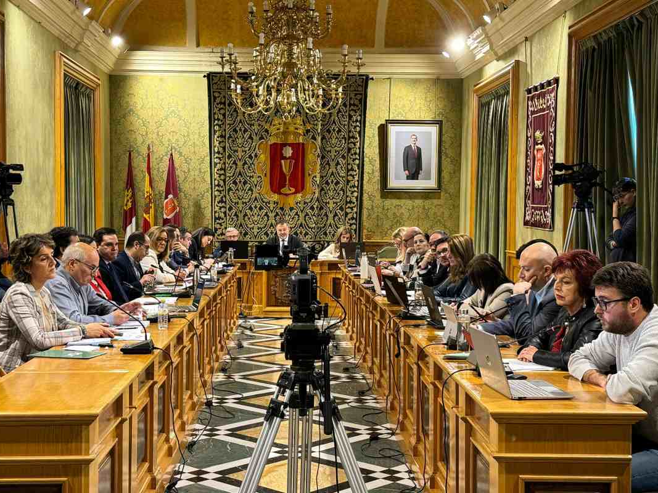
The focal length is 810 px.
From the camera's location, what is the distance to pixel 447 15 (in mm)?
12493

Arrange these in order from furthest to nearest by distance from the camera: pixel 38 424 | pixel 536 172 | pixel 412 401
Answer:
pixel 536 172
pixel 412 401
pixel 38 424

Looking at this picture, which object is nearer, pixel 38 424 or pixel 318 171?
pixel 38 424

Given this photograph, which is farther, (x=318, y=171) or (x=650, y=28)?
(x=318, y=171)

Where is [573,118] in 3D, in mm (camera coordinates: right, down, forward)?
(2388, -1255, 7941)

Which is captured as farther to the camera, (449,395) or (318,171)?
(318,171)

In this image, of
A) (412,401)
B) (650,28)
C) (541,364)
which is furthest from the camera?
(650,28)

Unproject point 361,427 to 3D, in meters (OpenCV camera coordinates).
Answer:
(0.22, 1.26, 5.62)

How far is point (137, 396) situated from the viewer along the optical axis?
359 centimetres

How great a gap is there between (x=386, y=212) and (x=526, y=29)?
4327 millimetres

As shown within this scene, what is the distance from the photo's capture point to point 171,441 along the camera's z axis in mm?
4666

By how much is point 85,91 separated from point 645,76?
739 centimetres

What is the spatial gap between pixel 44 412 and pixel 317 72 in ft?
23.3

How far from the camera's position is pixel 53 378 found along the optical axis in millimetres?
3217

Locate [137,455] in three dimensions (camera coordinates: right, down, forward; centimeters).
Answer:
(-86, 94, 363)

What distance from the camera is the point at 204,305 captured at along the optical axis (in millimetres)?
6485

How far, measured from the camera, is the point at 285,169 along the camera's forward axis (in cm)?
1263

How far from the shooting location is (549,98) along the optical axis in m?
8.54

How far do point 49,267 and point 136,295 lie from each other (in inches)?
128

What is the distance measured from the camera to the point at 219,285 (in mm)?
8136

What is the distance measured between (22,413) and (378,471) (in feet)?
8.28

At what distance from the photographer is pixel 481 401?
285 centimetres

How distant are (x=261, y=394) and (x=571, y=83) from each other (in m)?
4.25
